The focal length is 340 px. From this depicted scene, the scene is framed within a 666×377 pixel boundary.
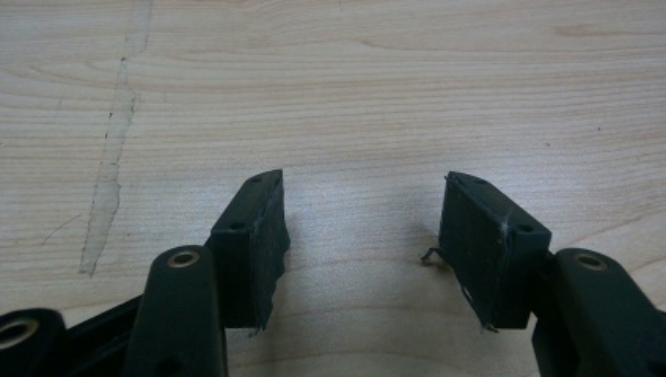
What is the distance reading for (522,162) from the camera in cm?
12.6

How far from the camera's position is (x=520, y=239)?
66 mm

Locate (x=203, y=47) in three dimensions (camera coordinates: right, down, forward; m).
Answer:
(-0.059, -0.065, 0.155)

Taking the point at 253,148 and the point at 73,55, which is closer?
the point at 253,148

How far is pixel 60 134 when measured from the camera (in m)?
0.133

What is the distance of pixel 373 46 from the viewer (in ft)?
0.509

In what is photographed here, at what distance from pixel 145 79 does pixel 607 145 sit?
18.9cm

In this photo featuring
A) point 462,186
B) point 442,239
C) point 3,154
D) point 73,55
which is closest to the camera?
point 462,186

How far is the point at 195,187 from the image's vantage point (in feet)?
0.398

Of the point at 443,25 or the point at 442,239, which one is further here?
the point at 443,25

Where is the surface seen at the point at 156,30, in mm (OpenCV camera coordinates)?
(-84, -75, 161)

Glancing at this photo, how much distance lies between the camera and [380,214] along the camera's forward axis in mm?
116

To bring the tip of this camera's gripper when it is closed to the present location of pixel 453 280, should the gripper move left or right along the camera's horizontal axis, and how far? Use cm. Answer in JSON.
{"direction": "right", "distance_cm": 2.8}

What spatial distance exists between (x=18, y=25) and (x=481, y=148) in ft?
0.719

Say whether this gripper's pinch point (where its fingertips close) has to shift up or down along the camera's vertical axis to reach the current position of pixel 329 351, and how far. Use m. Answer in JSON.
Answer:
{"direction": "down", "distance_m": 0.039}

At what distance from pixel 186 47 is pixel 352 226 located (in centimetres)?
11.5

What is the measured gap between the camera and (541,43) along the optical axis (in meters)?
0.155

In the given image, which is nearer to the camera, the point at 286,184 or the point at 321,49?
the point at 286,184

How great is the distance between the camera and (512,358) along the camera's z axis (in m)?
0.095

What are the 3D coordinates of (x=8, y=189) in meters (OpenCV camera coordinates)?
(-0.116, 0.000, 0.121)

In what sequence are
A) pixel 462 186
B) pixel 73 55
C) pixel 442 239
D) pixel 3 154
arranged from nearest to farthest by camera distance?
pixel 462 186
pixel 442 239
pixel 3 154
pixel 73 55

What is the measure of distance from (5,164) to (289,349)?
0.126 metres

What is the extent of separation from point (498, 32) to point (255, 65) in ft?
0.374

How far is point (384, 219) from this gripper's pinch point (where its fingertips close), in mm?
8

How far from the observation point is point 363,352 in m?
0.096

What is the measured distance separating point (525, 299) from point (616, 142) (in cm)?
9.9

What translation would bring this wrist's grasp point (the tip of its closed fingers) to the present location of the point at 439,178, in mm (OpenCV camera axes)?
(29, -11, 9)
